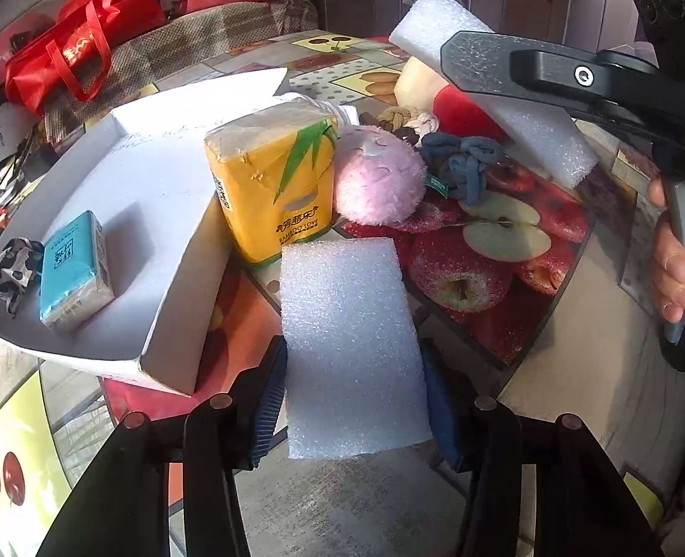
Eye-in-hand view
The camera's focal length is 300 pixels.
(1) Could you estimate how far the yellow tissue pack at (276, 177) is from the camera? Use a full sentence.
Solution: Looking through the camera, the yellow tissue pack at (276, 177) is about 0.116 m away.
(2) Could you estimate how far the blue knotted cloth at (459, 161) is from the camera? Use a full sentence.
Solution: Looking through the camera, the blue knotted cloth at (459, 161) is about 0.162 m away.
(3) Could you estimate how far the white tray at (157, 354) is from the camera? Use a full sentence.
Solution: Looking through the camera, the white tray at (157, 354) is about 0.092 m away.
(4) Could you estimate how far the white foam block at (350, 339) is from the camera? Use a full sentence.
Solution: Looking through the camera, the white foam block at (350, 339) is about 0.112 m away.
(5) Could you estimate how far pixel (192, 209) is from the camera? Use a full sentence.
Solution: Looking through the camera, pixel (192, 209) is about 0.189 m away.
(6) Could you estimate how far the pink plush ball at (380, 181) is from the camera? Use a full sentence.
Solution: Looking through the camera, the pink plush ball at (380, 181) is about 0.147 m away.
